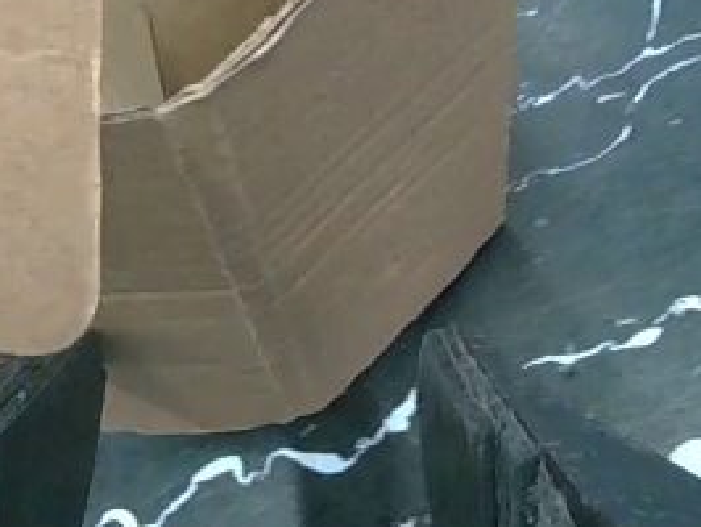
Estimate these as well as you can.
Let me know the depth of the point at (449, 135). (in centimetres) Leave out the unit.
15.4
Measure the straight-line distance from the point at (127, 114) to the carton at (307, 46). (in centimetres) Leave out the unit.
2.1
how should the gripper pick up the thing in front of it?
pinch the cardboard wall gently so it doesn't get crushed or bent.
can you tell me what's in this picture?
an open, creased brown cardboard box sits on a dark surface with white marble-like veins, with dark gripper fingers at the bottom edge.
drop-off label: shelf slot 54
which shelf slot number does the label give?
the label says shelf slot 54.
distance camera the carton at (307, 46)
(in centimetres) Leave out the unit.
11.5
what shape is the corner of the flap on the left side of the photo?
smoothly rounded
